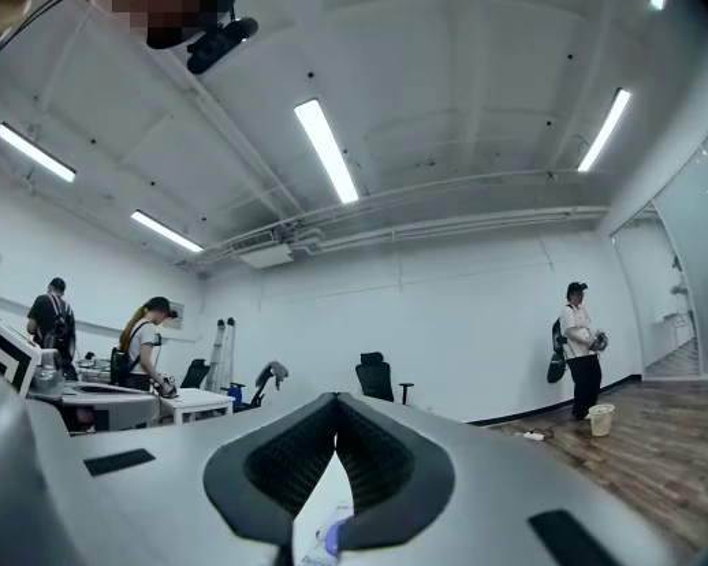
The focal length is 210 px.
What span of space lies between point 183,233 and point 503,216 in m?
5.371

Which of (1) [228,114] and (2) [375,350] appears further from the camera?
(2) [375,350]

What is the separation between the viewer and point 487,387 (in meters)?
2.403

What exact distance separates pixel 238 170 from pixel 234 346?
9.869 ft

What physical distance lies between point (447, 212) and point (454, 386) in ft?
8.936

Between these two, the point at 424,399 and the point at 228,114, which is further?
the point at 424,399

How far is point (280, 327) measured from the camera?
130.82 inches

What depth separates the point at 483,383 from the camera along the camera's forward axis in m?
2.434

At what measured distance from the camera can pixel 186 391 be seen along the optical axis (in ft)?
5.146

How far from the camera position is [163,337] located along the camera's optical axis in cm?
284.1

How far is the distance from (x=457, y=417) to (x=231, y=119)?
457.9cm

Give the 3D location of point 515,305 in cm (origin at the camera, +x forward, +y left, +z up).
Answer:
(263.6, -239.7, -31.2)

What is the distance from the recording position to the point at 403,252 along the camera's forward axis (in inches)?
129.88

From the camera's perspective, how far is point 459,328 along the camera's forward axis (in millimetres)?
2739

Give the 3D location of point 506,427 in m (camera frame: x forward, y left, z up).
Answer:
(2.022, -2.032, -1.848)

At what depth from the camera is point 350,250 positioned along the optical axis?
138.47 inches

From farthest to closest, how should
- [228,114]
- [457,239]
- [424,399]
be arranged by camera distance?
[457,239] → [424,399] → [228,114]

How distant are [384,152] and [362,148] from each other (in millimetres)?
319

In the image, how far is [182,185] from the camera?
2282 mm

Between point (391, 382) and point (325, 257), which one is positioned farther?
point (325, 257)

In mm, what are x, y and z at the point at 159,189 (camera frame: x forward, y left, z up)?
(2198, 2901, 1461)

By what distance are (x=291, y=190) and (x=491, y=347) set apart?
12.321 ft

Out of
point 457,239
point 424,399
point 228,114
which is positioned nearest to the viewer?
point 228,114
